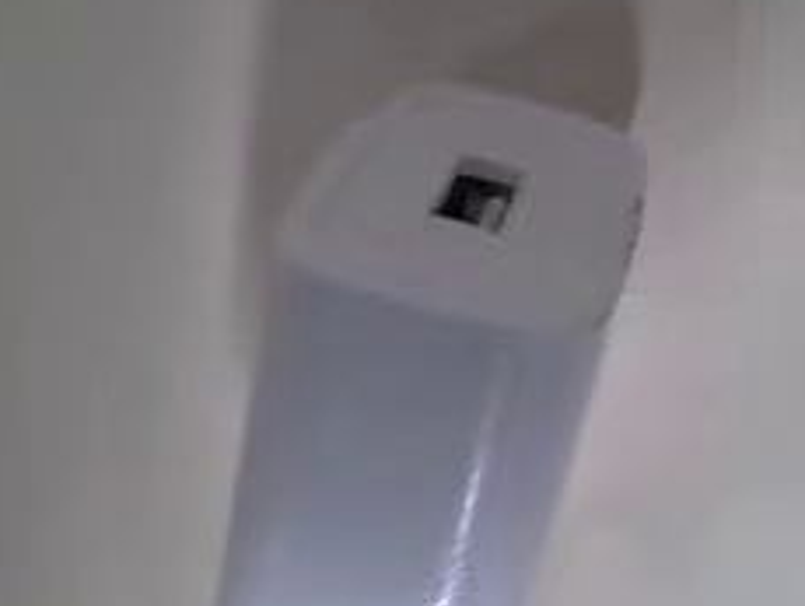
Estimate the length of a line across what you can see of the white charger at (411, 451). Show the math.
Actual span ~ 2.1 cm
Opposite edges: (251, 405), (557, 494)
Span in the image = sqrt((557 - 251)**2 + (494 - 405)**2) = 319 px
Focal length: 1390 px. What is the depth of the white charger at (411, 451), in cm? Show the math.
Depth = focal length * actual span / span in the image = 1390 * 2.1 / 319 = 9.2 cm
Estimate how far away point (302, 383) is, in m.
0.091
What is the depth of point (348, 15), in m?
0.115
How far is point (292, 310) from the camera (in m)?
0.089
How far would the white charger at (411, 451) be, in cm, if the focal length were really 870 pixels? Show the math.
Depth = focal length * actual span / span in the image = 870 * 2.1 / 319 = 5.7 cm
